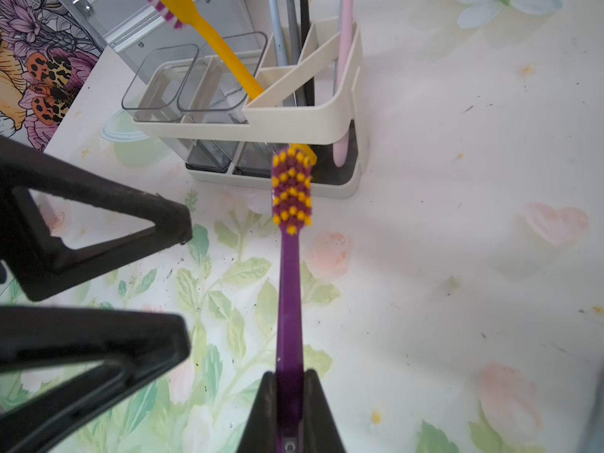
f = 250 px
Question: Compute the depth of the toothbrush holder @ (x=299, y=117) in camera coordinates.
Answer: 18.2 centimeters

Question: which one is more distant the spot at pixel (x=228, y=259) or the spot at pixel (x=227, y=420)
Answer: the spot at pixel (x=228, y=259)

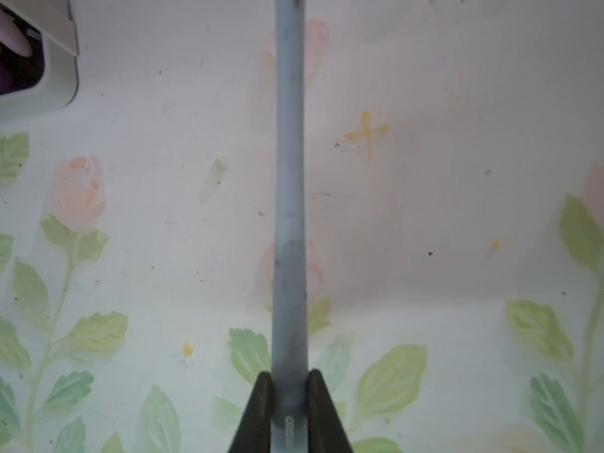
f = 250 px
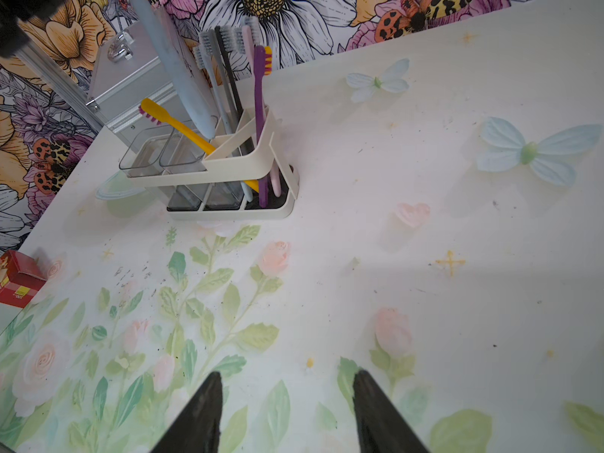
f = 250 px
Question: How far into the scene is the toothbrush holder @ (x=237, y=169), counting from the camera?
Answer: 29.4 centimeters

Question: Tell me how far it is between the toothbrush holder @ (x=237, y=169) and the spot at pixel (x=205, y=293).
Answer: 16.3 centimeters

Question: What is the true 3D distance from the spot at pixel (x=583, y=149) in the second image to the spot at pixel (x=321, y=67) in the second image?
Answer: 15.7 centimeters

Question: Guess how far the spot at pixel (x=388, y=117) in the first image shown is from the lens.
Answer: 29.1 centimeters

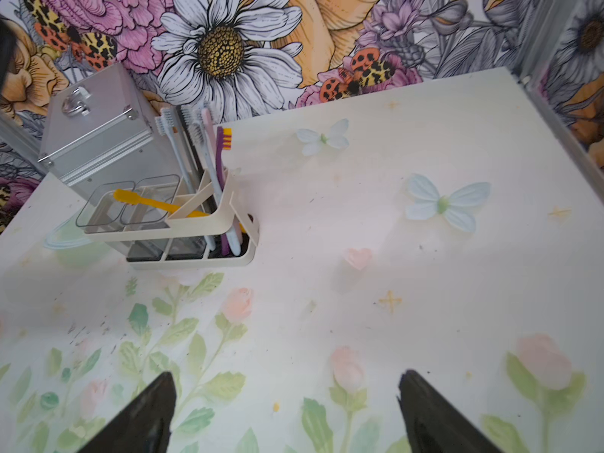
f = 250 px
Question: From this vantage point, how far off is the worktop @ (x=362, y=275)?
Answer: 33.8 centimeters

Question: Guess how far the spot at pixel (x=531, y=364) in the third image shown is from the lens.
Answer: 21.8 centimeters

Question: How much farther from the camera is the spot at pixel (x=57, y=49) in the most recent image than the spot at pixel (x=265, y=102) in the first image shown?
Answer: 31.5 centimeters

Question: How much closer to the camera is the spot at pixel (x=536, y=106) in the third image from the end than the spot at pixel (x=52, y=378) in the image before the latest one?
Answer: 18.2 centimeters

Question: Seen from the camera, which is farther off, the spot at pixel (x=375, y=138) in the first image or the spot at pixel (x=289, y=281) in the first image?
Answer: the spot at pixel (x=375, y=138) in the first image

